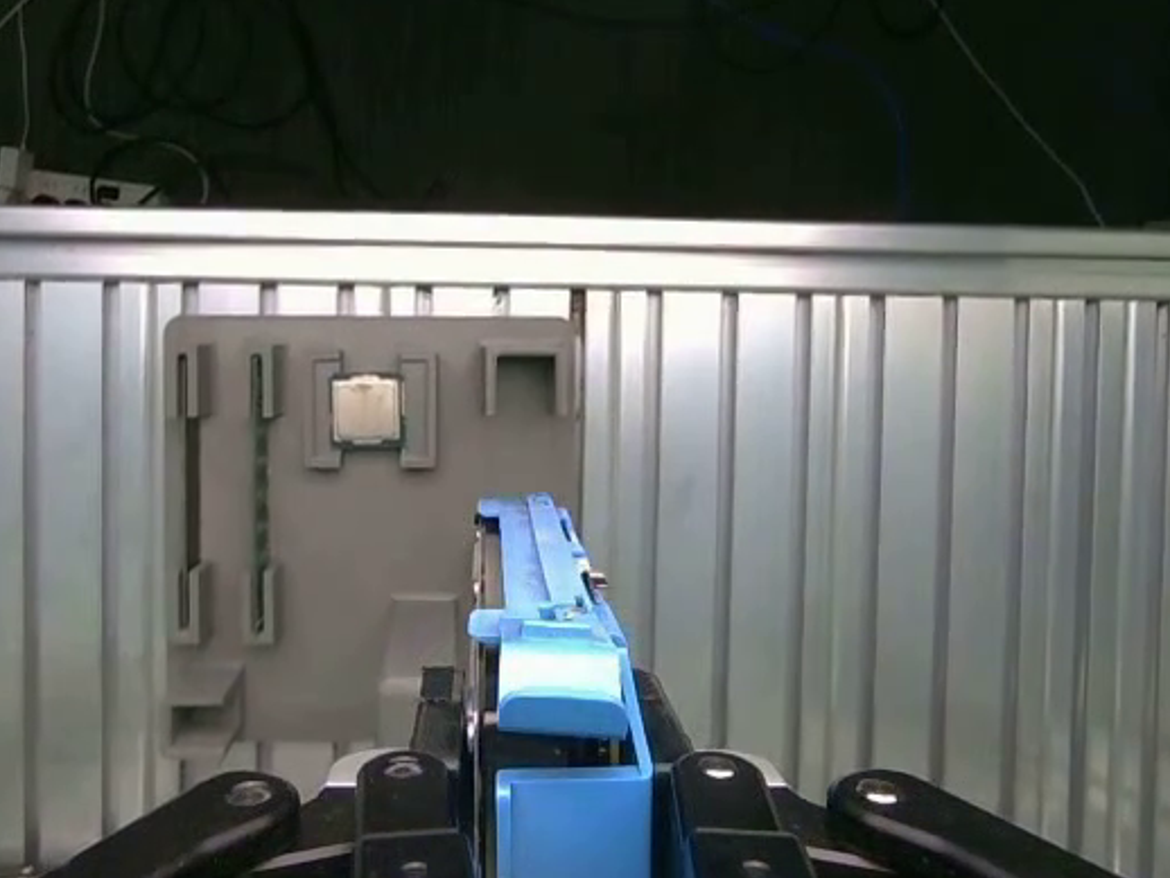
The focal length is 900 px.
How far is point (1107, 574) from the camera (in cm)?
48.2
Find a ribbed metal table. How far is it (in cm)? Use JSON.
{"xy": [909, 481], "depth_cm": 47.5}
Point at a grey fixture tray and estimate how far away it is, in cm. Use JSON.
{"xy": [369, 529], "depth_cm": 45.2}
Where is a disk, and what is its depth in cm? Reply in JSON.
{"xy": [549, 644], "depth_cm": 13.5}
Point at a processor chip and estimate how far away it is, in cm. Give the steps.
Location: (369, 407)
Edge pixels: (330, 410), (400, 410)
Span in pixels = 400 - 330 = 70 px
Physical span ≈ 3.4 cm
Depth = focal length × physical span / span in pixels = 900 × 3.4 / 70 = 43.7 cm
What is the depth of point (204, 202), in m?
1.27
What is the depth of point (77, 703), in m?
0.46
